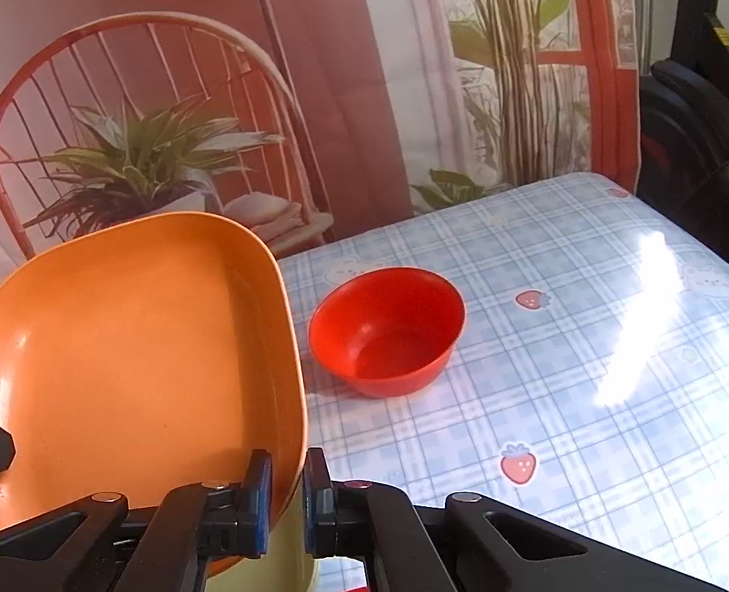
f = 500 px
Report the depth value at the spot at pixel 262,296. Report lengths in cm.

17.7cm or so.

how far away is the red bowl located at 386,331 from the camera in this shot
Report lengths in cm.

That's 42.0cm.

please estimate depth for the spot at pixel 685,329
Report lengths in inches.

Estimated at 14.2in.

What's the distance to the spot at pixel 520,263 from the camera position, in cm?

46.3cm, roughly.

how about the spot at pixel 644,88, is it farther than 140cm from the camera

No

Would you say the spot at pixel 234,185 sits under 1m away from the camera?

Yes

